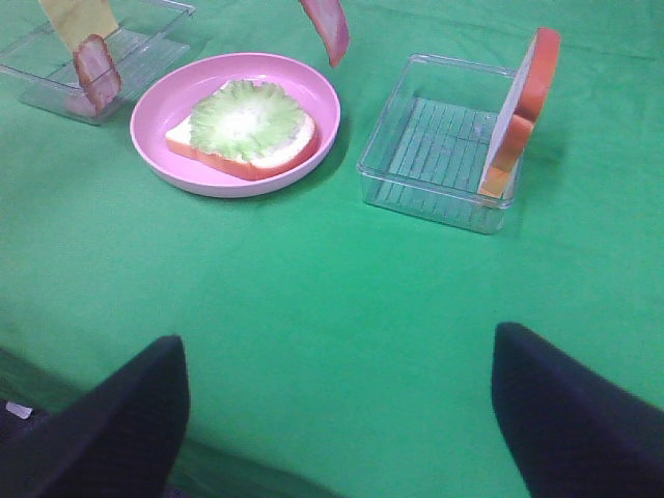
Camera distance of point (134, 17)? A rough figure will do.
Approx. 27 inches.
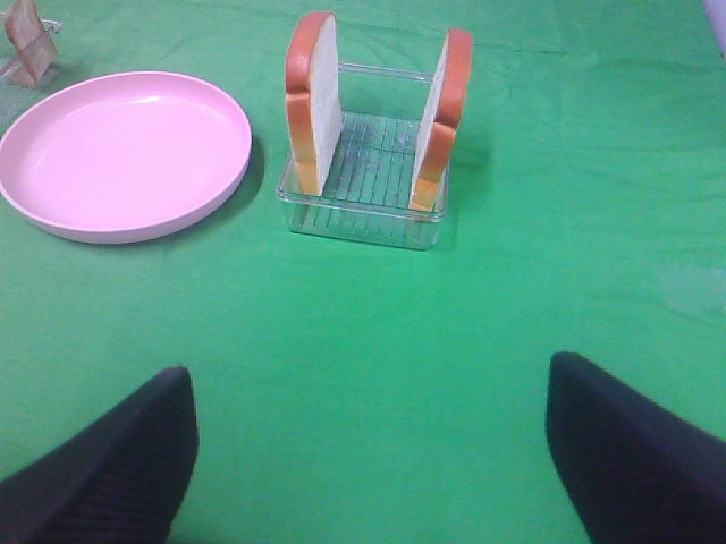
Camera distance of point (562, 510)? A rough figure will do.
Approx. 13 inches.
